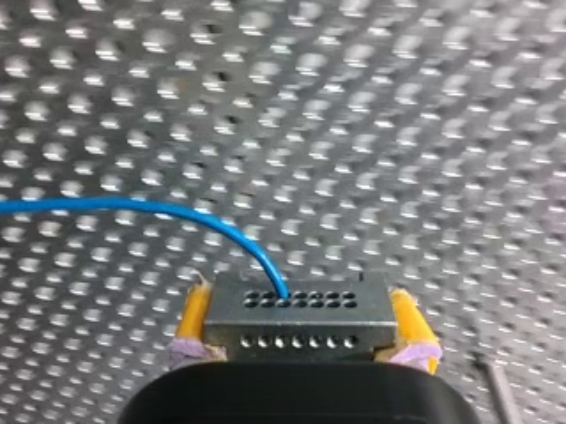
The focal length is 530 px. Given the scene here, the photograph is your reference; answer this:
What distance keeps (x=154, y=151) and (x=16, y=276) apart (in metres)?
0.113

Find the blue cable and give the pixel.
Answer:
(94,205)

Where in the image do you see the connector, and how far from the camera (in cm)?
[298, 334], 11.2 cm

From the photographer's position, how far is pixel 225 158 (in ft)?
0.816

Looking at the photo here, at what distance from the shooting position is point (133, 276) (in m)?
0.288

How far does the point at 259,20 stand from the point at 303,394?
0.564 ft

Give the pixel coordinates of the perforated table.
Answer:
[464,133]

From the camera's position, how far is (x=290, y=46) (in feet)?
0.725

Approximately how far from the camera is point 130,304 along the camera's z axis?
29.9 cm

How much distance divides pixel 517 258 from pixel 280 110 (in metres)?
0.147

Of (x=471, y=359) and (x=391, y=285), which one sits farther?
(x=471, y=359)

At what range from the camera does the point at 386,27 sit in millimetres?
216

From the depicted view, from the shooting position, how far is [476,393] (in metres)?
0.334

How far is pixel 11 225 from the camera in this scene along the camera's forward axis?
0.892 ft

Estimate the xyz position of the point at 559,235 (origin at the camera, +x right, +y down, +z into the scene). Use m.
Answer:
(0.141, 0.012, 0.269)

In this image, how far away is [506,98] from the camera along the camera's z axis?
23.0 cm

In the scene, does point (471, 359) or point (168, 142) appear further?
point (471, 359)

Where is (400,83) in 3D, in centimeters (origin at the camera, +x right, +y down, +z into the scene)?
(5.0, -5.5, 22.8)

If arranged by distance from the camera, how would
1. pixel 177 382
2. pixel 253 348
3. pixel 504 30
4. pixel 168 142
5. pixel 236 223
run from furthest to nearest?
pixel 236 223 → pixel 168 142 → pixel 504 30 → pixel 253 348 → pixel 177 382

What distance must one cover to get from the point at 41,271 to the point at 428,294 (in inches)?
8.25
